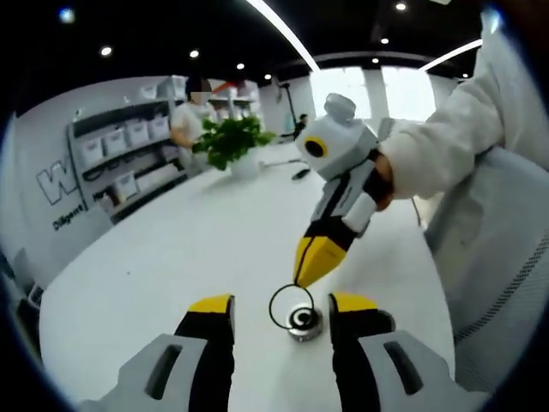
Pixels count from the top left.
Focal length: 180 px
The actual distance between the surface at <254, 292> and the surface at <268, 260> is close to 3 inches.
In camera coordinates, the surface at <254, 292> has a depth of 9 inches.
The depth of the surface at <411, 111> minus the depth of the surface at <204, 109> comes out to 85 inches.
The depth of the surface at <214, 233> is 16 inches.
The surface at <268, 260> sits 12 inches from the camera.
